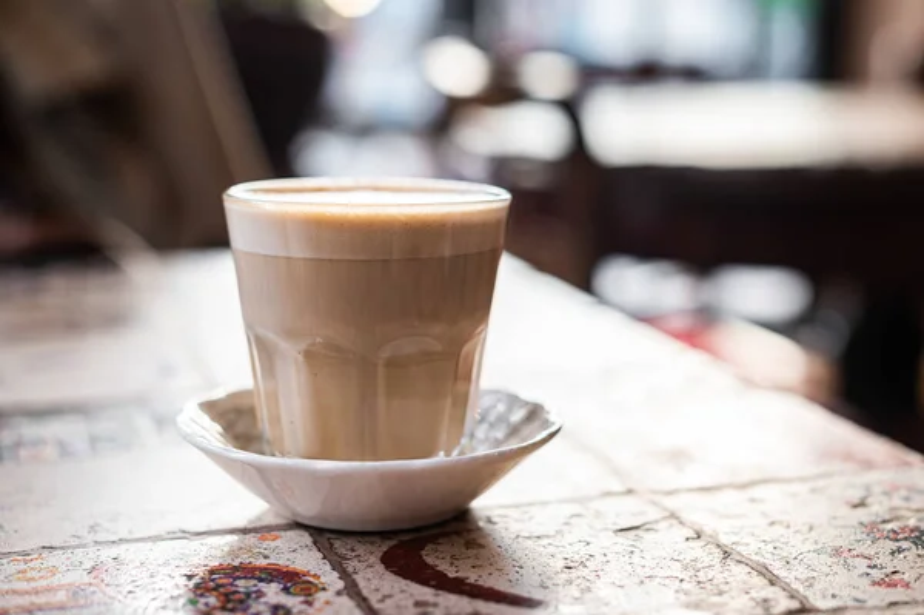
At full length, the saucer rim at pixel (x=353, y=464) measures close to 11cm.
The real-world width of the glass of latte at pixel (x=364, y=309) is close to 9cm.
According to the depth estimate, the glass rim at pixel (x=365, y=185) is 65cm from the camera.
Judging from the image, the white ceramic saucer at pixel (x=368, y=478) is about 11cm long.
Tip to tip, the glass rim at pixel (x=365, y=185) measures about 9cm.
